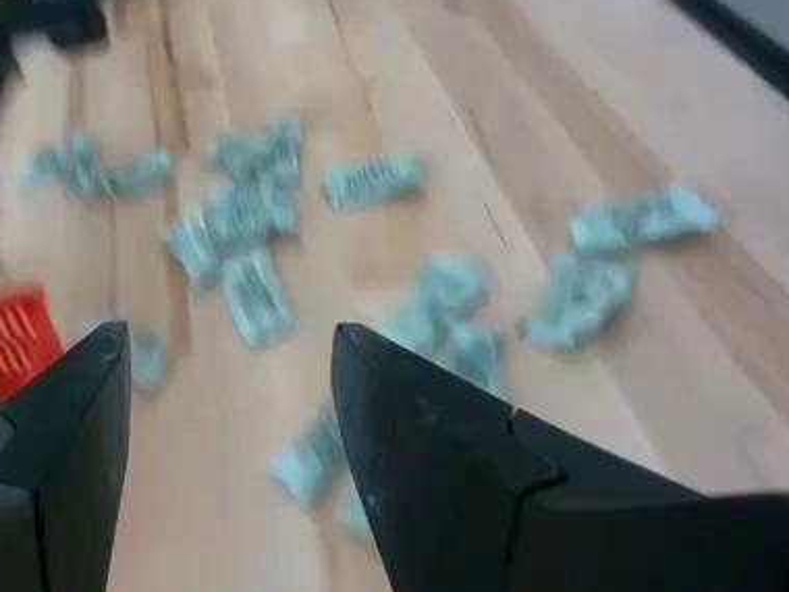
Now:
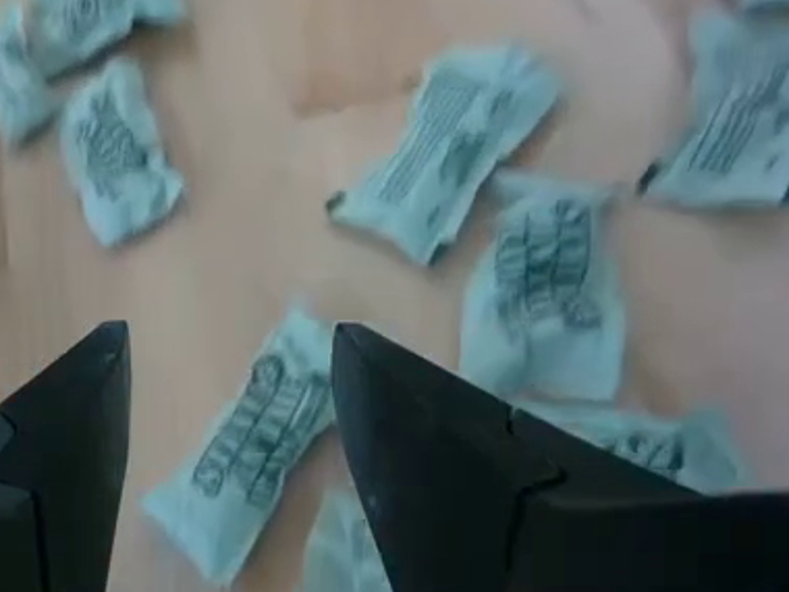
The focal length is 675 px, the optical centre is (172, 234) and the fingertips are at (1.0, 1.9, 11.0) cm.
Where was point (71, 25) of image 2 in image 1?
[233, 225]
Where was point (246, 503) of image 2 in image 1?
[320, 466]
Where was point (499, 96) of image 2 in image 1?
[456, 283]
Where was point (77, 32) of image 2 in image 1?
[236, 229]
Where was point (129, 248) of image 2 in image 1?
[263, 348]
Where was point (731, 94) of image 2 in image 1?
[561, 291]
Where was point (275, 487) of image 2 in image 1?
[332, 459]
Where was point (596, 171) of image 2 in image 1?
[500, 325]
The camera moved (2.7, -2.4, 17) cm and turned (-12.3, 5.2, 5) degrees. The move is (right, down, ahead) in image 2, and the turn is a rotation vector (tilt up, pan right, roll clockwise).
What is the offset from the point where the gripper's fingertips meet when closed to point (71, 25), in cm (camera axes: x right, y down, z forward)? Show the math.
Same point in image 1: (233, 225)
Lens distortion: small
Corrected for the turn = (233, 225) rotated by (12.3, -5.2, -5) degrees = (165, 75)
Parallax in x = 165 - 71 = 94 px
Pixels from centre = 165 - 172 = -7 px
Depth = (focal length × move right - pixels from centre × move ahead) / parallax = (675 × 2.7 - (-7) × 17) / 94 = (1822.5 - (-119)) / 94 = 1941.5 / 94 = 20.7 cm
Right of the camera = (x - centre x) × depth / focal length = (71 - 172) × 20.7 / 675 = -3.1 cm
Down from the camera = (y - centre y) × depth / focal length = (25 - 234) × 20.7 / 675 = -6.4 cm
Offset = (right, down, depth) - fingertips = (-3.1, -6.4, 20.7) - (1.0, 1.9, 11.0) = (-4.1, -8.3, 9.7) cm
Between the fingers? no
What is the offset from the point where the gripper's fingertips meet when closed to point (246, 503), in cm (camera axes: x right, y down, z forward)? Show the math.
Same point in image 1: (320, 466)
Lens distortion: small
Corrected for the turn = (320, 466) rotated by (12.3, -5.2, -5) degrees = (264, 301)
Parallax in y = 301 - 503 = -202 px
Pixels from centre = 301 - 234 = 67 px
Depth = (focal length × move down - pixels from centre × move ahead) / parallax = (675 × (-2.4) - 67 × 17) / (-202) = (-1620 - 1139) / (-202) = -2759 / (-202) = 13.7 cm
Right of the camera = (x - centre x) × depth / focal length = (246 - 172) × 13.7 / 675 = 1.5 cm
Down from the camera = (y - centre y) × depth / focal length = (503 - 234) × 13.7 / 675 = 5.5 cm
Offset = (right, down, depth) - fingertips = (1.5, 5.5, 13.7) - (1.0, 1.9, 11.0) = (0.5, 3.6, 2.7) cm
Between the fingers? no
